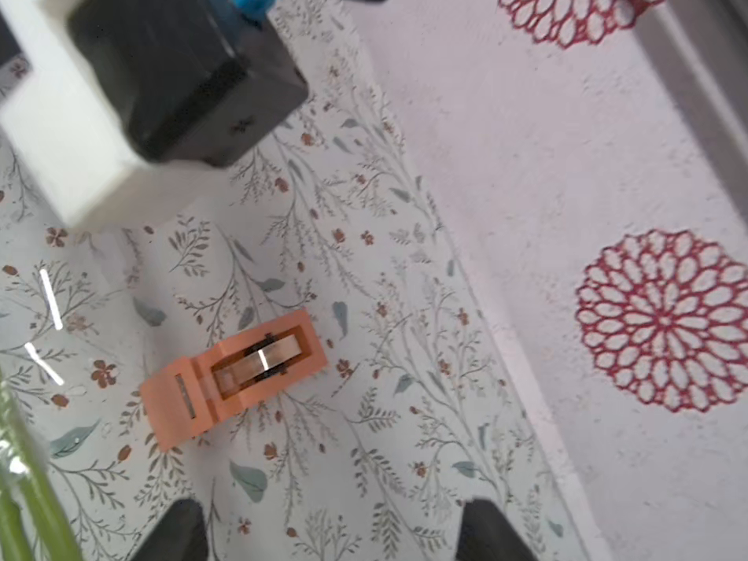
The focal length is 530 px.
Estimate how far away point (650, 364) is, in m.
0.548
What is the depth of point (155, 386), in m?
0.336
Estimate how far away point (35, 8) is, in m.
0.090
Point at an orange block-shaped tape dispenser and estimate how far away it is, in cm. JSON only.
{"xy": [216, 383], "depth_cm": 35.3}
